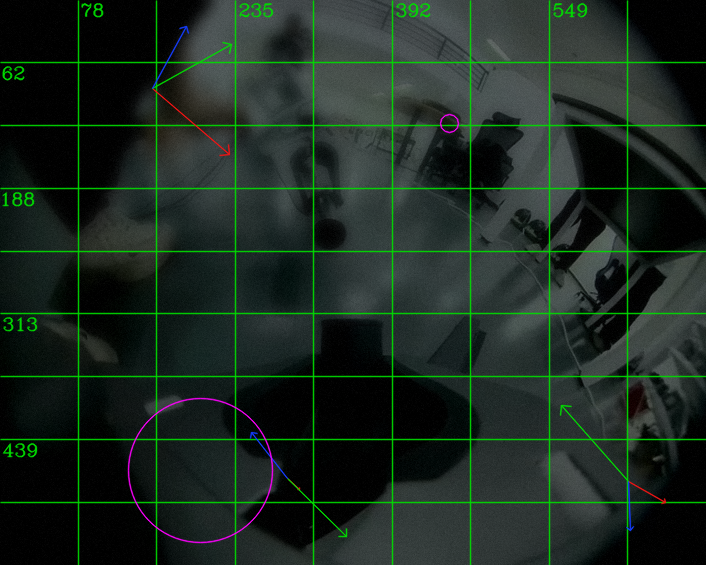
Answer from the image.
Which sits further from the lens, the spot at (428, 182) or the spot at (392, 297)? The spot at (428, 182).
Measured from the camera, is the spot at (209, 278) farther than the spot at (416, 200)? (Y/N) N.
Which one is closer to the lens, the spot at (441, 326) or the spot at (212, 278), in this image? The spot at (212, 278).
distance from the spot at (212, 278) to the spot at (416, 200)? ~32.3 inches.
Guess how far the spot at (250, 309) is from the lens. ~7.4 inches.
